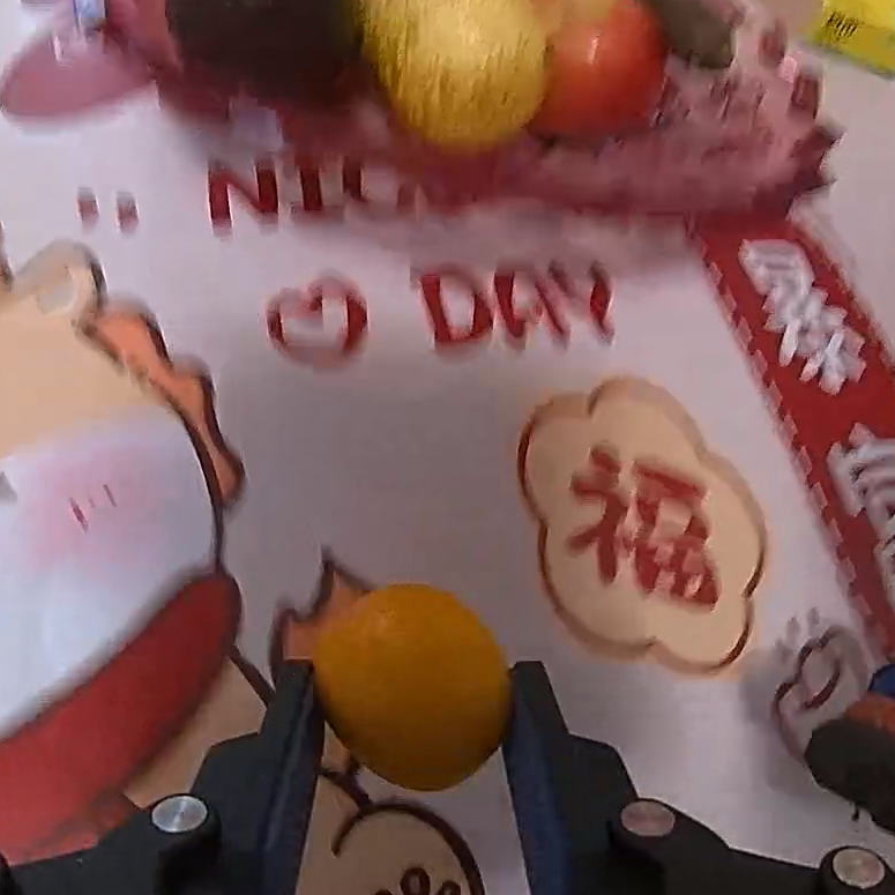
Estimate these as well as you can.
deeper of the yellow round fruit at column 452, row 51 and the dark avocado at column 261, row 10 = the yellow round fruit
the small round orange citrus fruit at column 411, row 686 camera depth = 10.4 cm
depth reading for the red apple at column 608, row 58 = 20.6 cm
straight-line distance the red apple at column 608, row 58 to the translucent pink plastic fruit tray at column 765, row 126 = 6.3 cm
true width of the small round orange citrus fruit at column 411, row 686 = 2.9 cm
depth to the translucent pink plastic fruit tray at column 765, row 126 = 20.8 cm
